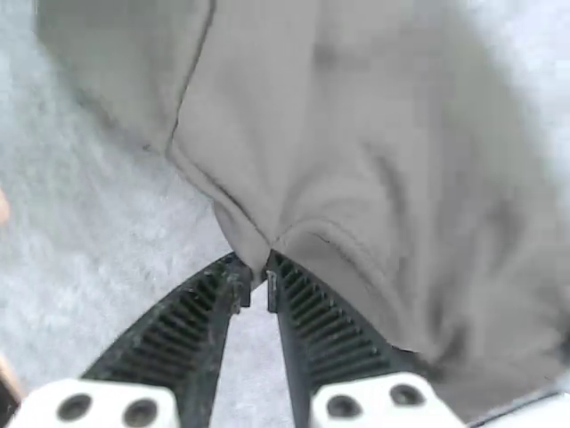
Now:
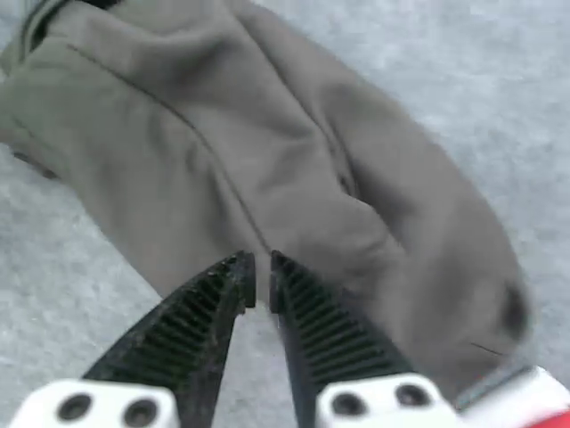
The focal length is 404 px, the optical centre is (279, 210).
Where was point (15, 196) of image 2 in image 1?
[106, 163]
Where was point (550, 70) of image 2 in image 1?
out of view
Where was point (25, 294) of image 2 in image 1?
[97, 262]
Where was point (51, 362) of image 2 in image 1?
[110, 331]
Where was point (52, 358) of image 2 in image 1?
[112, 327]
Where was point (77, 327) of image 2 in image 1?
[143, 301]
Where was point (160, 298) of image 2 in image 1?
hidden
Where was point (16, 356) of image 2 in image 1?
[75, 321]
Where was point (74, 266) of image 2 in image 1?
[153, 241]
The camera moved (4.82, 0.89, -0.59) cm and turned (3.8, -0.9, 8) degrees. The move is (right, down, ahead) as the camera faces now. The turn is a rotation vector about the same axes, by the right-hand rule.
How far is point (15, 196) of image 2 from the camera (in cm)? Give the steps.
Match in image 1: (106, 163)
Lens distortion: small
Corrected for the turn = (106, 163) rotated by (-3.8, 0.9, -8) degrees = (111, 214)
Parallax in x = 111 - 15 = 96 px
Pixels from centre = 111 - 279 = -168 px
Depth = (focal length * move right - pixels from centre * move ahead) / parallax = (404 * 4.82 - (-168) * (-0.59)) / 96 = (1947.28 - 99.12) / 96 = 1848.16 / 96 = 19.3 cm
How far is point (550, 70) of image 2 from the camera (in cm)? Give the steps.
Match in image 1: out of view, so can't triangulate
Depth by eye: about 18.8 cm
